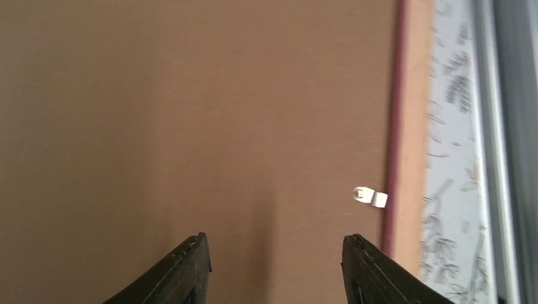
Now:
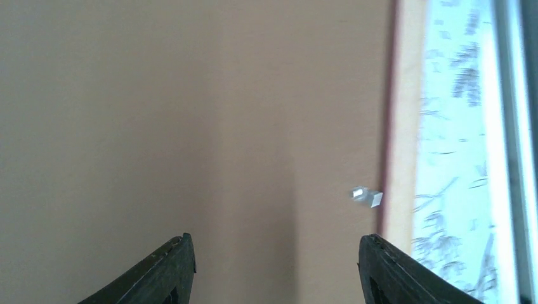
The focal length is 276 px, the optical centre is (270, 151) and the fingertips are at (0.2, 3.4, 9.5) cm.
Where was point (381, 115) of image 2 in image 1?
[386, 114]
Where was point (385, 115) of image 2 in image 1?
[391, 114]
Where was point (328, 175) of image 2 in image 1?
[332, 173]
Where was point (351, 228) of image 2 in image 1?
[355, 230]
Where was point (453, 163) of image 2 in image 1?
[447, 165]
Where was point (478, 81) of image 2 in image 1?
[467, 88]
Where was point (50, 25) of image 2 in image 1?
out of view
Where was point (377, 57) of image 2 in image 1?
[382, 56]
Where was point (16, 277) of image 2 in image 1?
out of view
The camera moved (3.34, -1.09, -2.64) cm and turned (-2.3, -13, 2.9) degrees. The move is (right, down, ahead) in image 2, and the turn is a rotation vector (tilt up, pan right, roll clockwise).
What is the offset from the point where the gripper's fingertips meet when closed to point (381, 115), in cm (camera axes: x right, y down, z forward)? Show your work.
Match in image 1: (386, 114)
Lens distortion: small
Without the rotation = (386, 114) rotated by (2.3, 13, -2.9) degrees = (467, 88)
Parallax in x = 467 - 381 = 86 px
Pixels from centre = 467 - 270 = 197 px
Depth = (focal length × move right - pixels from centre × move ahead) / parallax = (276 × 3.34 - 197 × (-2.64)) / 86 = (921.84 - (-520.08)) / 86 = 1441.92 / 86 = 16.8 cm
Right of the camera = (x - centre x) × depth / focal length = (381 - 270) × 16.8 / 276 = 6.8 cm
Down from the camera = (y - centre y) × depth / focal length = (115 - 151) × 16.8 / 276 = -2.2 cm
From the fingertips = (right, down, depth) - fingertips = (6.8, -2.2, 16.8) - (0.2, 3.4, 9.5) = (6.6, -5.6, 7.3) cm
Between the fingers? no
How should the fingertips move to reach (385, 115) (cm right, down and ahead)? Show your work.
Match in image 1: (391, 114)
Lens distortion: small
Without the rotation = (391, 114) rotated by (2.3, 13, -2.9) degrees = (474, 88)
Parallax in x = 474 - 385 = 89 px
Pixels from centre = 474 - 270 = 204 px
Depth = (focal length × move right - pixels from centre × move ahead) / parallax = (276 × 3.34 - 204 × (-2.64)) / 89 = (921.84 - (-538.56)) / 89 = 1460.4 / 89 = 16.4 cm
Right of the camera = (x - centre x) × depth / focal length = (385 - 270) × 16.4 / 276 = 6.8 cm
Down from the camera = (y - centre y) × depth / focal length = (115 - 151) × 16.4 / 276 = -2.1 cm
From the fingertips = (right, down, depth) - fingertips = (6.8, -2.1, 16.4) - (0.2, 3.4, 9.5) = (6.6, -5.5, 6.9) cm
Between the fingers? no
